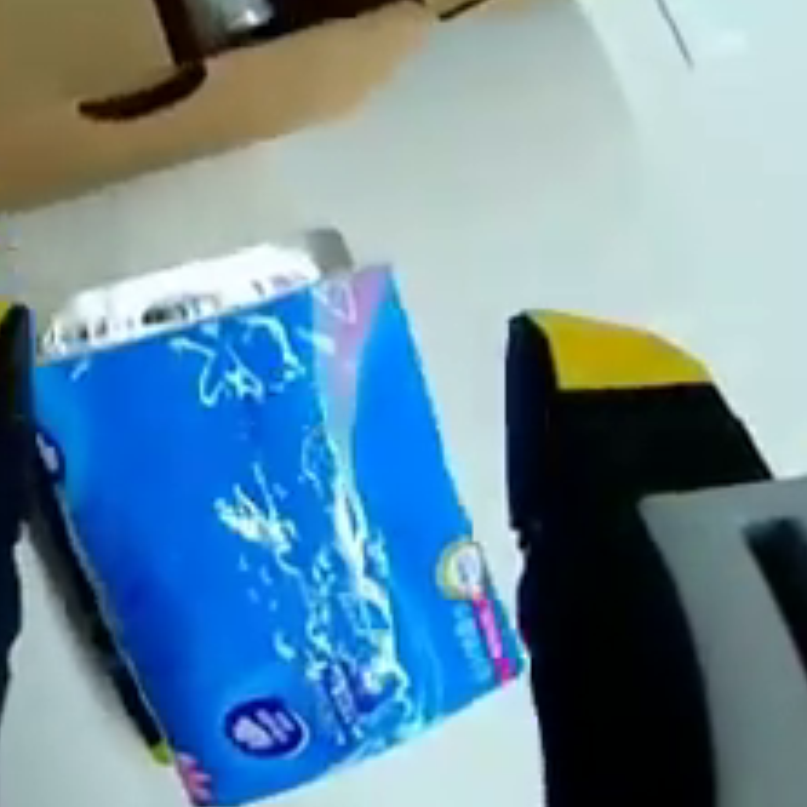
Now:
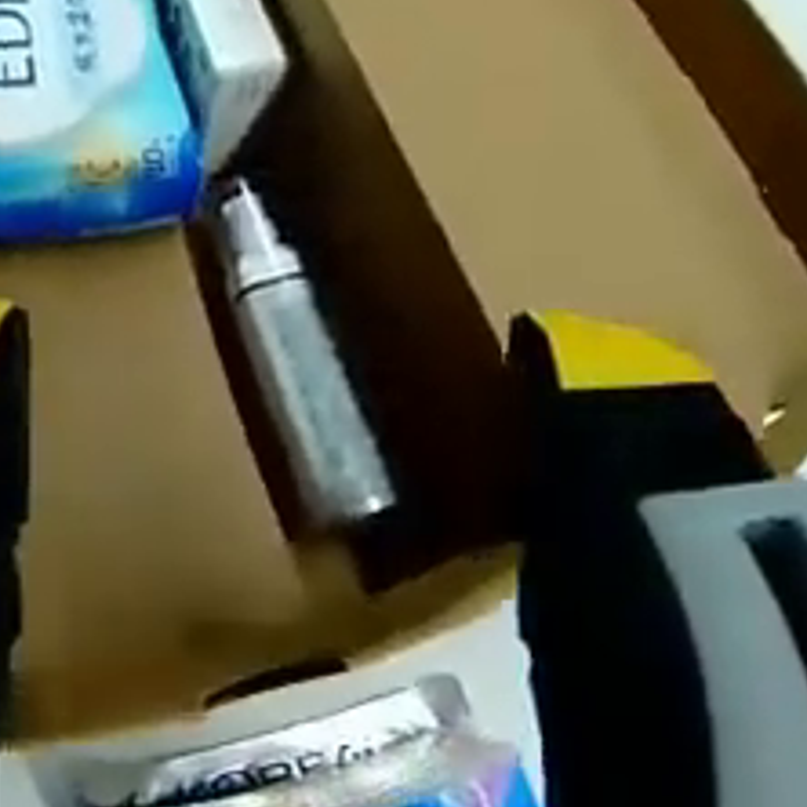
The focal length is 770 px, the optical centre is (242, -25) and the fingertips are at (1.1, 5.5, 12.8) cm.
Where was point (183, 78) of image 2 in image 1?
out of view
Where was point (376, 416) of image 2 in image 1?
out of view
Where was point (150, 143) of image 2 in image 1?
out of view
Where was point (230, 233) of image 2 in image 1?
out of view
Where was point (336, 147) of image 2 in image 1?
out of view
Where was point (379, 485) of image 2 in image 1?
[257, 2]
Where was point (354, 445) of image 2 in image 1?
out of view
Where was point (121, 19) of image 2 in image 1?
out of view
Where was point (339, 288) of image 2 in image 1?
out of view
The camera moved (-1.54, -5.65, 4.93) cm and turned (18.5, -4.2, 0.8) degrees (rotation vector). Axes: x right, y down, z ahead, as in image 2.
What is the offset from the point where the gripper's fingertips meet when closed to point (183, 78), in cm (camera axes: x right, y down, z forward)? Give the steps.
Same point in image 1: out of view, so can't triangulate
Depth ≈ 25.6 cm
Right of the camera = (x - centre x) × depth / focal length = (183 - 242) × 25.6 / 770 = -2.0 cm
Down from the camera = (y - centre y) × depth / focal length = (78 - (-25)) × 25.6 / 770 = 3.4 cm
From the fingertips = (right, down, depth) - fingertips = (-2.0, 3.4, 25.6) - (1.1, 5.5, 12.8) = (-3.1, -2.1, 12.8) cm
Would closing now pinch that exact spot? no
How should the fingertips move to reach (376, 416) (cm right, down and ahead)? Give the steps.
Same point in image 1: out of view, so can't triangulate
Depth ≈ 18.8 cm
Right of the camera ≈ 3.8 cm
Down from the camera ≈ 12.4 cm
From the fingertips = (right, down, depth) - fingertips = (3.8, 12.4, 18.8) - (1.1, 5.5, 12.8) = (2.7, 6.9, 6.0) cm
Would closing now pinch that exact spot? no
